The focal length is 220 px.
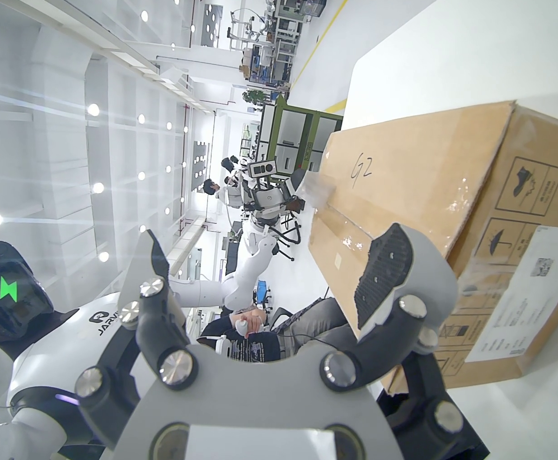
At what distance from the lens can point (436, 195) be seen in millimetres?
152

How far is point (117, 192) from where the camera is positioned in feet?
15.106

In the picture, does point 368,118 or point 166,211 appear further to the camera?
point 166,211

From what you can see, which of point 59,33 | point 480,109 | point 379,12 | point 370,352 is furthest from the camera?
point 59,33

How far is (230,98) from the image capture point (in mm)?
5928

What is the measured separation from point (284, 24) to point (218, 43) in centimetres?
226.1

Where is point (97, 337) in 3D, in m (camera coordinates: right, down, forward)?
(-0.341, 0.204, 0.382)

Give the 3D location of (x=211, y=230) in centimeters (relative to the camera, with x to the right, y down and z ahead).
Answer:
(-196.2, 0.8, 619.2)

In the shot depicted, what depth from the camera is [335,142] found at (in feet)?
1.177

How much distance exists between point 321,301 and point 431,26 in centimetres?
104.8

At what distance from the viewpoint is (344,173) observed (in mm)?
313

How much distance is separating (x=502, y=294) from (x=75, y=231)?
562.4 cm

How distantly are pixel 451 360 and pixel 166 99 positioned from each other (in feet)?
23.901

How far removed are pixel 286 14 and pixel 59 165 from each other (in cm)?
507.4

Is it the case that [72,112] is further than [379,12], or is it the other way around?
[72,112]

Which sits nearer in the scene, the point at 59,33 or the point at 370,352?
the point at 370,352

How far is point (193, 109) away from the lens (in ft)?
20.502

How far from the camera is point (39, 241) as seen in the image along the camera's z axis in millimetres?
3317

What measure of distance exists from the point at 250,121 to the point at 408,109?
6.377 m

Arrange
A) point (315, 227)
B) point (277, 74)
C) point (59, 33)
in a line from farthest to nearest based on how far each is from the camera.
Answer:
point (277, 74) → point (59, 33) → point (315, 227)

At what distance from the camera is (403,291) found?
0.236ft

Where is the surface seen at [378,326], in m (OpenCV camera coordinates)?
(0.032, 0.031, 0.070)

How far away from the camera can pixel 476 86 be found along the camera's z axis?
0.900 ft
